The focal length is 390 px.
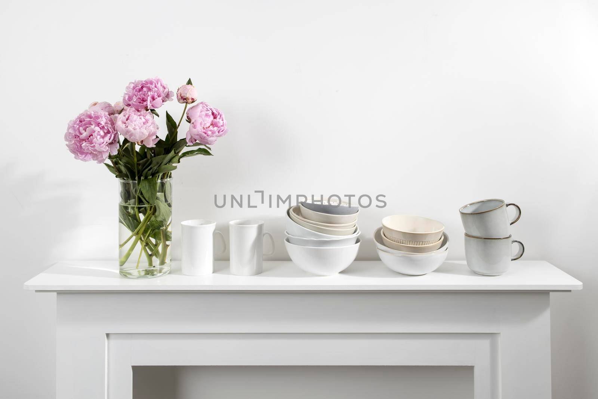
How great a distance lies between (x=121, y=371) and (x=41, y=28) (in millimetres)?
875

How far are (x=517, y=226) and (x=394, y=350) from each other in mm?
479

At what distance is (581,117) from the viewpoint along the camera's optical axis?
103cm

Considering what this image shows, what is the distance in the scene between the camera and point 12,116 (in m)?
1.02

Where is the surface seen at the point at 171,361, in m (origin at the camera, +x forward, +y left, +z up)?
(0.88, 0.29, -0.36)

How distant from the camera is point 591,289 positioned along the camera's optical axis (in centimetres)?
105

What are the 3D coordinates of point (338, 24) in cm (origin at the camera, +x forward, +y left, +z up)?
(102, -10, 45)

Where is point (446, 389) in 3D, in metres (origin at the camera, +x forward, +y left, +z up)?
(1.07, -0.40, -0.52)

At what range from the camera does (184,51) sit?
1.02 metres

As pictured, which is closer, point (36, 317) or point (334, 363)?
point (334, 363)

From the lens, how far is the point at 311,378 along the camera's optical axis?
3.52 feet

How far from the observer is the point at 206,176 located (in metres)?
1.03

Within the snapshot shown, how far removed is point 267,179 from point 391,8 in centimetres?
54

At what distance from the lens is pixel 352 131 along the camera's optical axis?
1.03 m

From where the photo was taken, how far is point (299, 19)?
1.01 m

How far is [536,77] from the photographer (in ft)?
3.34

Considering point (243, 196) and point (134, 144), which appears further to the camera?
point (243, 196)

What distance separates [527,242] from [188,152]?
90 cm

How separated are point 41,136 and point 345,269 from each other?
852mm

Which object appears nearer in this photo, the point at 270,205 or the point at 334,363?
the point at 334,363

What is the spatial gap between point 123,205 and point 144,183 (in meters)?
0.07
